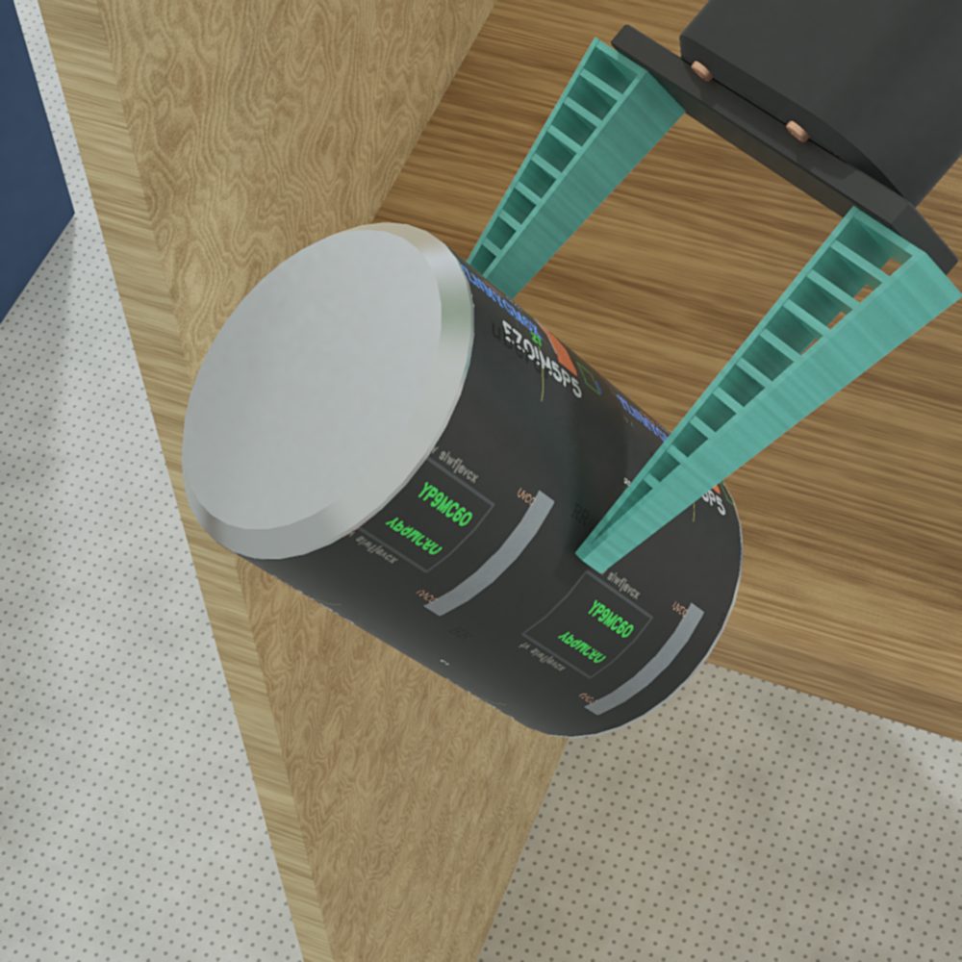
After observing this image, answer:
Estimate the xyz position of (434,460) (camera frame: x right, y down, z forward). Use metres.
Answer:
(-0.009, -0.004, 0.379)

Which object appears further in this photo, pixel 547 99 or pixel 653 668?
pixel 547 99

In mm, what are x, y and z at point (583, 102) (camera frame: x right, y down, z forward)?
(23, -87, 470)

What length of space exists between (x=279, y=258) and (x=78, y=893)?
37.42 inches

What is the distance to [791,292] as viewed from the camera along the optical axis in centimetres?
40.0

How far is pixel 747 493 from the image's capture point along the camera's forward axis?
75.6 cm

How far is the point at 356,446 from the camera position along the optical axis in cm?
38.4

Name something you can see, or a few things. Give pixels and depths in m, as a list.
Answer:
- can (451,483): 0.384 m

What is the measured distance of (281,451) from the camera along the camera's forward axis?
1.300ft

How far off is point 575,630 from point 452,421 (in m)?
0.065

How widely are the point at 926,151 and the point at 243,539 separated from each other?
154 mm

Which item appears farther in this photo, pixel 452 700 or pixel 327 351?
pixel 452 700

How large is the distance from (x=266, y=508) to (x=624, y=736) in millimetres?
1280

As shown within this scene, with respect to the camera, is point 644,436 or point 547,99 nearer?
point 644,436

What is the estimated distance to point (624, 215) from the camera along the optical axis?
2.752 feet

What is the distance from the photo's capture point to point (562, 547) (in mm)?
408

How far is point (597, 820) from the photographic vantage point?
160.4 centimetres

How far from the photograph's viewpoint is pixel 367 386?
38.9 cm
